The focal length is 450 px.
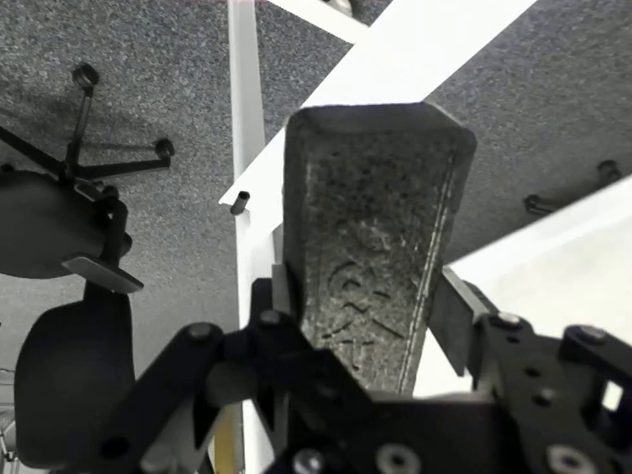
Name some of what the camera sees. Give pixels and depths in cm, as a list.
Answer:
- black office chair [14, 224]: 113.5 cm
- black eraser [372, 197]: 13.0 cm

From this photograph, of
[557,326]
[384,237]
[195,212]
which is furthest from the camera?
[195,212]

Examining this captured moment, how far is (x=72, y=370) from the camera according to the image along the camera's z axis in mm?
1249

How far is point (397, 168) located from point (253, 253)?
553 millimetres

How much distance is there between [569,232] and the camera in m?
0.30

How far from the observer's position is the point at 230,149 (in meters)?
1.69

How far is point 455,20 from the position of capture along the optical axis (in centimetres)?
39.5

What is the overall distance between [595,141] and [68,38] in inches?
77.41

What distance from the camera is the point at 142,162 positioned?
1.54 metres

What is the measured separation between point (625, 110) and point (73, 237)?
1.98 m

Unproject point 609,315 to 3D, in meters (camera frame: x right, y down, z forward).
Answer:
(0.165, 0.044, 0.274)

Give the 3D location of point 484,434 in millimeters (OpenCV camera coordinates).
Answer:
(31, 37, 87)

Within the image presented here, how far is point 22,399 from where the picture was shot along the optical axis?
1.23 metres

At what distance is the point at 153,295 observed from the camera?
9.119 feet

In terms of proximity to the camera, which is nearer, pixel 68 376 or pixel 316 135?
pixel 316 135

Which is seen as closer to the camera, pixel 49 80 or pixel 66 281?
pixel 49 80

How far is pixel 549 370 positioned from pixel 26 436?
1.51 meters

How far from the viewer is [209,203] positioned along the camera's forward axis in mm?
1971
